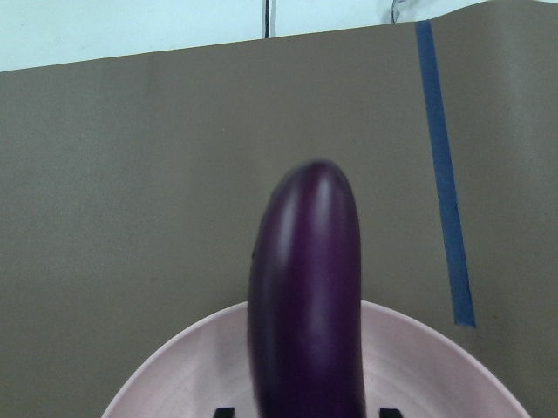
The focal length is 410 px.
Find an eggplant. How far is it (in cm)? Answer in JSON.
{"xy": [305, 353], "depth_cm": 15.8}
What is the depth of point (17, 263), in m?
0.265
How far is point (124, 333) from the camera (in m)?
0.239
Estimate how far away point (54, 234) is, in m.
0.267
